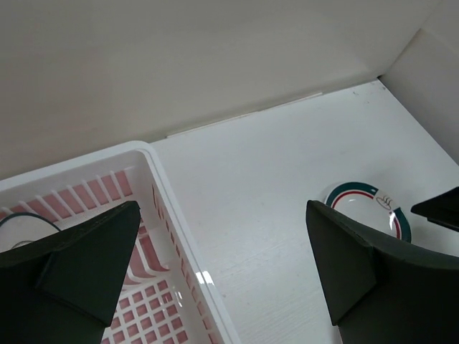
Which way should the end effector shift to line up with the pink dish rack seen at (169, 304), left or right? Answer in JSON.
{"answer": "left"}

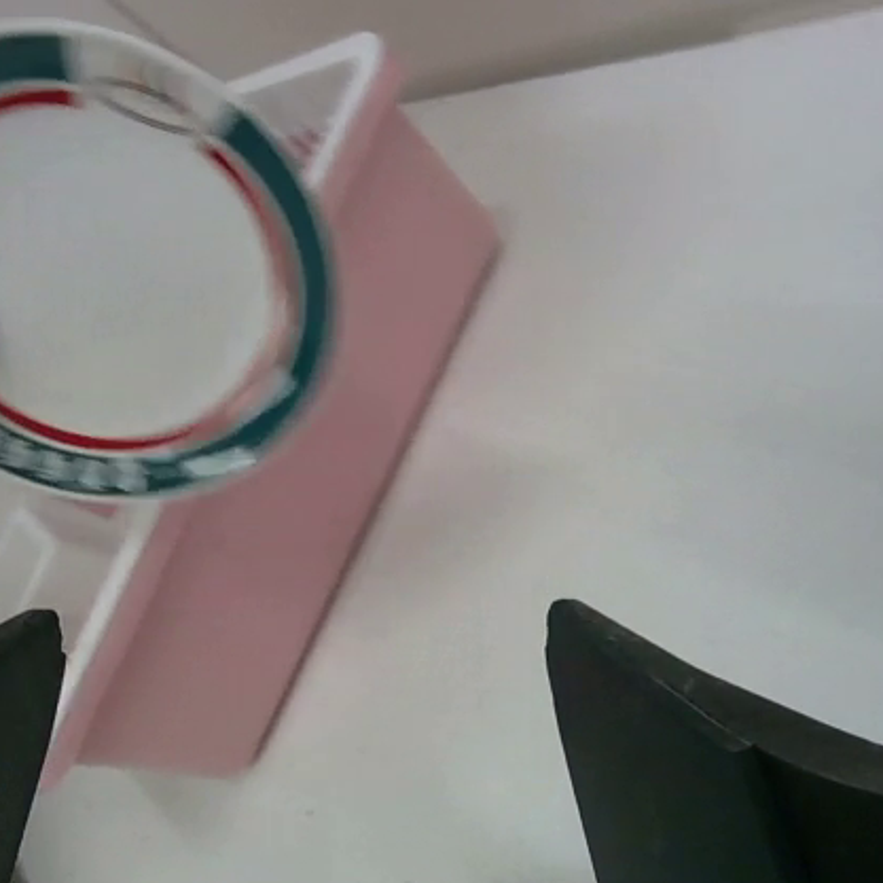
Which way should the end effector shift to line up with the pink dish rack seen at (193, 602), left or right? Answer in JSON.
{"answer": "left"}

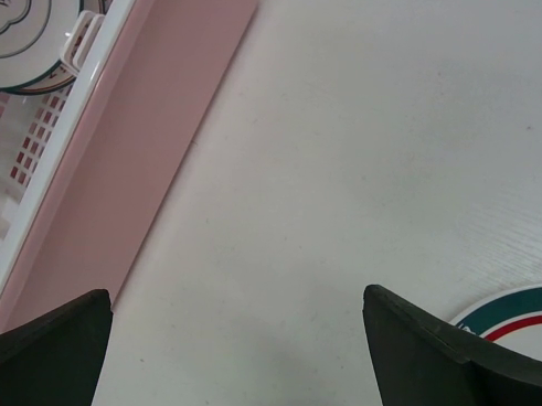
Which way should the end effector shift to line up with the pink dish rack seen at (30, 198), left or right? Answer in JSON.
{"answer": "left"}

